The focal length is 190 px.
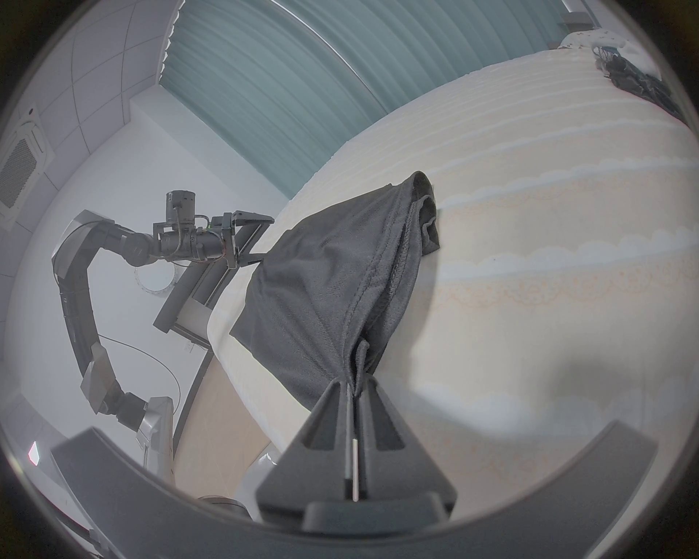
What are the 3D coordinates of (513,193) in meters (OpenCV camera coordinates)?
(0.123, -0.065, 0.105)

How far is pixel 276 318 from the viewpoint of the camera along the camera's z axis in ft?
0.573

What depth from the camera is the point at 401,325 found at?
11.1 centimetres

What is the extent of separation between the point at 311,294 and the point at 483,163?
0.209m

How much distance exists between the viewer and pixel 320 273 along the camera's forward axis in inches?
6.43

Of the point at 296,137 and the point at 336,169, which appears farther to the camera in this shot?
the point at 296,137

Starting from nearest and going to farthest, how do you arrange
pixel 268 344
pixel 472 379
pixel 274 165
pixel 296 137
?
pixel 472 379 < pixel 268 344 < pixel 296 137 < pixel 274 165

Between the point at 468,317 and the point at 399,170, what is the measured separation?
9.92 inches

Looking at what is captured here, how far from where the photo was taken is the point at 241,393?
19.6 centimetres

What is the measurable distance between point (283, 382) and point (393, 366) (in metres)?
0.092

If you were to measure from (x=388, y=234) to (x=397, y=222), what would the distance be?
12 mm

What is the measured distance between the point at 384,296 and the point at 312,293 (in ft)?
0.211

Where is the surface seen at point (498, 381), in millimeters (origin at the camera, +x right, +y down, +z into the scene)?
(63, 43, 61)

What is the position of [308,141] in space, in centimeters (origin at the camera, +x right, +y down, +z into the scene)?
(-39.8, -135.1, 156.0)

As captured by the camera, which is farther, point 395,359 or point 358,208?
point 358,208

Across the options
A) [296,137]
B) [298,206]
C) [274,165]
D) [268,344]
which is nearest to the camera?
[268,344]

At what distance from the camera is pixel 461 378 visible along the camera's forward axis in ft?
0.238

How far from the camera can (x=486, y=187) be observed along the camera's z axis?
0.127m

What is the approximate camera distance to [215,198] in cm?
200.2

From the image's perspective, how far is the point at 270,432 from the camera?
0.132m

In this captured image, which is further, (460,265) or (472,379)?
(460,265)

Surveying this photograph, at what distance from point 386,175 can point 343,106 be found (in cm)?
154.4

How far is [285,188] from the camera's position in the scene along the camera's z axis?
221.0 cm
